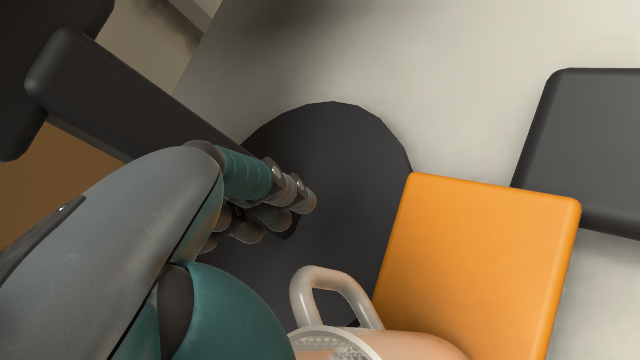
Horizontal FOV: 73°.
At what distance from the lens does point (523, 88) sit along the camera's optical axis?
0.302 m

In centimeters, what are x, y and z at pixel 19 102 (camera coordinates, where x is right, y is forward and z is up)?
(-13.2, 19.2, 3.4)

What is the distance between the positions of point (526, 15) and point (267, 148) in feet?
0.774

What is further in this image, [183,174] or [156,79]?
[156,79]

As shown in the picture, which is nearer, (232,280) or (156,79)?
(232,280)

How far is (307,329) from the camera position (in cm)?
17.6

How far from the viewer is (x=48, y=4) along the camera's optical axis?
19.5cm

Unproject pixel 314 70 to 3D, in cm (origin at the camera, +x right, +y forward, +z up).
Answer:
(-0.6, 43.8, 11.0)

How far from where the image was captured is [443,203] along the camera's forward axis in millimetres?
258

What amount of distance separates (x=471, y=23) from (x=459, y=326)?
0.243 meters

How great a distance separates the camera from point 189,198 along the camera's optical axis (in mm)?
112

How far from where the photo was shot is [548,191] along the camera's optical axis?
23.9cm

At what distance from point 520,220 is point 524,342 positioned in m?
0.061

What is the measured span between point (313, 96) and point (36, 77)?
261mm

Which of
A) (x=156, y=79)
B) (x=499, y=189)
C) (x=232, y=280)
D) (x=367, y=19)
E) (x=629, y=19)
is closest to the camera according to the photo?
(x=232, y=280)

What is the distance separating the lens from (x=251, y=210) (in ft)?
0.714

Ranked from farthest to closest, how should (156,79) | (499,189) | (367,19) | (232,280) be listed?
(156,79)
(367,19)
(499,189)
(232,280)

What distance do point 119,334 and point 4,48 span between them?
0.552 ft

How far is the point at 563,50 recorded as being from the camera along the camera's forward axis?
0.978ft

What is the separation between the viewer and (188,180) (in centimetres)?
11.6

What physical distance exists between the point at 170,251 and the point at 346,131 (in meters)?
0.270

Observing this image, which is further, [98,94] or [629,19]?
[629,19]

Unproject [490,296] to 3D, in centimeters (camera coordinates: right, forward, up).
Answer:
(9.0, 22.8, -6.1)
